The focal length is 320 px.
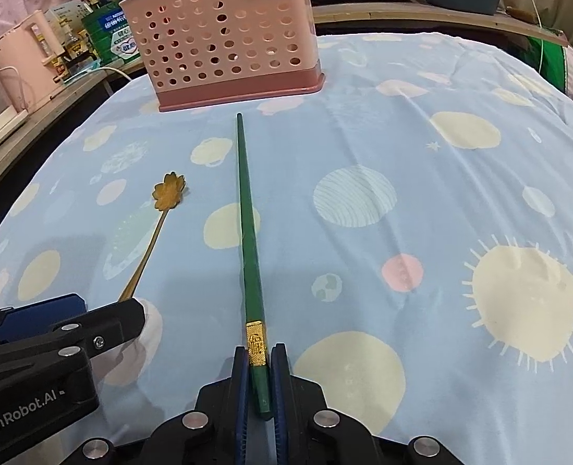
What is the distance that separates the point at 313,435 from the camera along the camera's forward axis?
0.221ft

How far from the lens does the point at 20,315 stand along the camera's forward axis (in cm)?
11.3

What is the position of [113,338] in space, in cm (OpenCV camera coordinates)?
(-7.1, 4.2, 11.4)

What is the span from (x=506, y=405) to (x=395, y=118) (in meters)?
0.199

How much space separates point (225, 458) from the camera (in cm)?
5.9

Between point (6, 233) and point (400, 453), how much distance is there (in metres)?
0.383

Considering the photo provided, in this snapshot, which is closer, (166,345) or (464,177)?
(166,345)

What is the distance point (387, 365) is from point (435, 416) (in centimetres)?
2.7

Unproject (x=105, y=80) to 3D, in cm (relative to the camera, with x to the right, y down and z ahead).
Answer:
(-40.5, -37.1, 60.5)

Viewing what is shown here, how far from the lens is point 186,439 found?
0.060 metres

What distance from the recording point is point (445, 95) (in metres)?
0.244

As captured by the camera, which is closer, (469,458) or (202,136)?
(469,458)

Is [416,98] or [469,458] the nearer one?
[469,458]

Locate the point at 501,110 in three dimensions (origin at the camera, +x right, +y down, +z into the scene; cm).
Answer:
(18.6, -11.3, 22.1)

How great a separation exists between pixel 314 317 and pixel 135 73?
75.3 centimetres

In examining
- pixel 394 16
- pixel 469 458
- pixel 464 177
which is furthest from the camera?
pixel 394 16

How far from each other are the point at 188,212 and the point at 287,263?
0.257 feet

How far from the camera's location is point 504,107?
8.84 inches

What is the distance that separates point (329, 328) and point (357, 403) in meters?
0.033

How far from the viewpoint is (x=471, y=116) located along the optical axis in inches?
8.44

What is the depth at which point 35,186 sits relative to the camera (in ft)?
0.983

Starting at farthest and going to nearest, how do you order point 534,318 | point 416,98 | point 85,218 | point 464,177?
1. point 416,98
2. point 85,218
3. point 464,177
4. point 534,318

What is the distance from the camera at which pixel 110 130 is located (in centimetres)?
33.1
